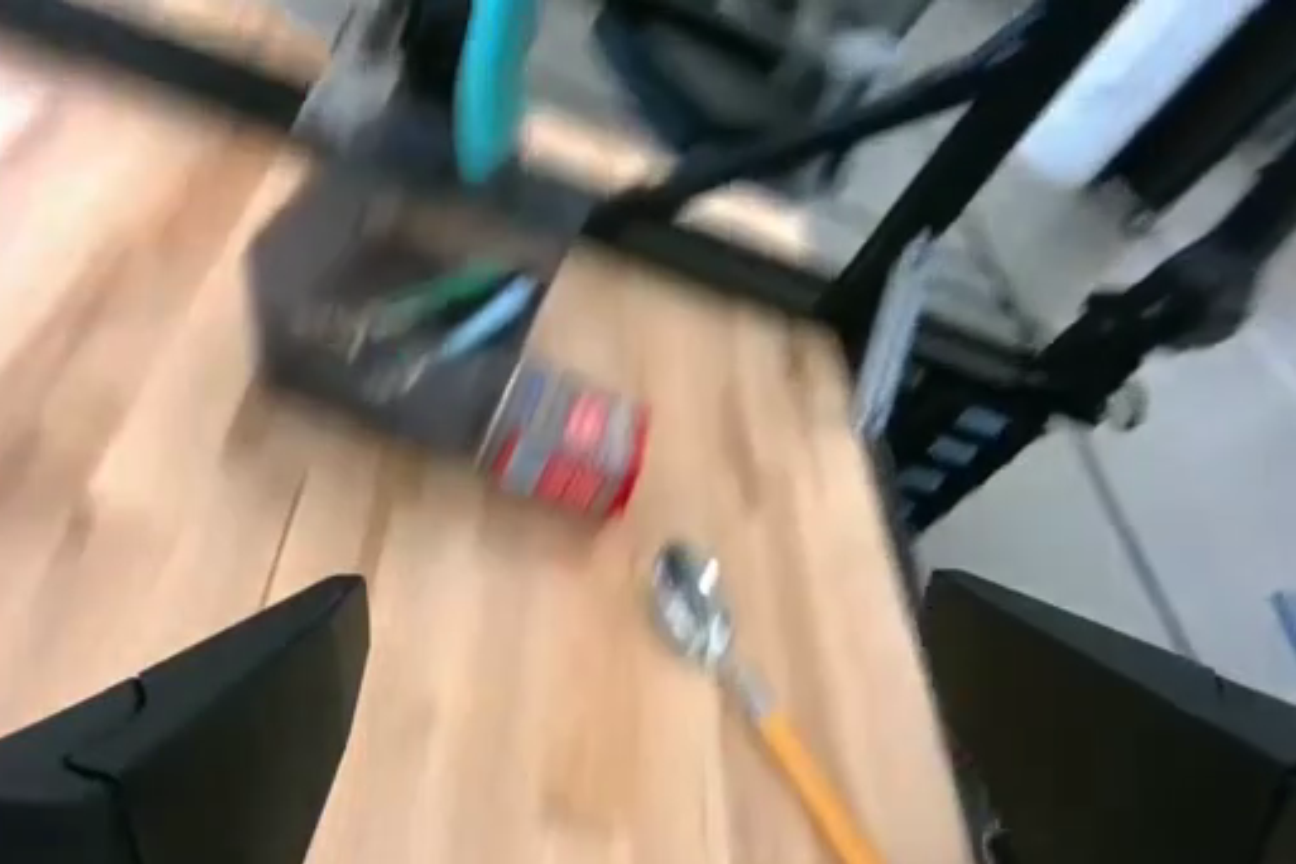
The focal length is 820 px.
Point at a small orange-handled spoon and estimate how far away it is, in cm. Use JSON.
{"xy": [688, 602], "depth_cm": 43.0}
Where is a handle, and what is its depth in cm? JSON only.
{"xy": [829, 812], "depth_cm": 38.6}
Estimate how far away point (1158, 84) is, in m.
3.678
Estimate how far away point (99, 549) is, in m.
0.344
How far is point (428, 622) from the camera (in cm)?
37.9
